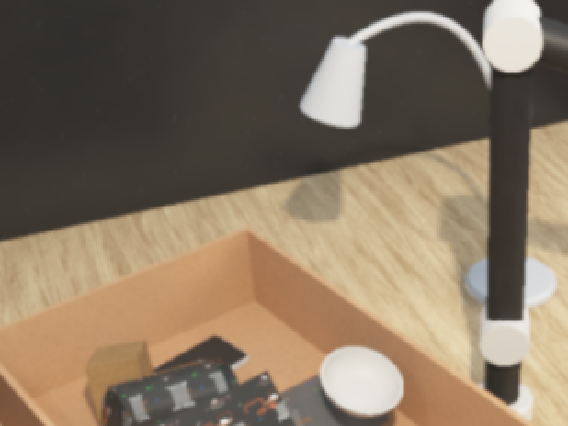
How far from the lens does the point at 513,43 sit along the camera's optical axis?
108.9cm

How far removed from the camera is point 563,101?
6.666ft

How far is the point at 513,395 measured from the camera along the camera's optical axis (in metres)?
1.317

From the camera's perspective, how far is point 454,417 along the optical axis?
1.276 m

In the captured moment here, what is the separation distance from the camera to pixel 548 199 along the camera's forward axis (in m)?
1.815

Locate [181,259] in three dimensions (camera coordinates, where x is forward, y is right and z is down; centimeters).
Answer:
(151.2, -13.6, 6.3)

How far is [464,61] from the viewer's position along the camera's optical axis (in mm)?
1929

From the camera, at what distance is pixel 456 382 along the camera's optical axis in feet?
4.096

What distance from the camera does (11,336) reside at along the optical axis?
1.405m

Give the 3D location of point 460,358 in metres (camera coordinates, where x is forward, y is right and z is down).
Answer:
(1.466, 0.232, 0.192)

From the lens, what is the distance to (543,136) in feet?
6.592

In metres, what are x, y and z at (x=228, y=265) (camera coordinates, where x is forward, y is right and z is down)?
(1.563, -0.076, 0.072)
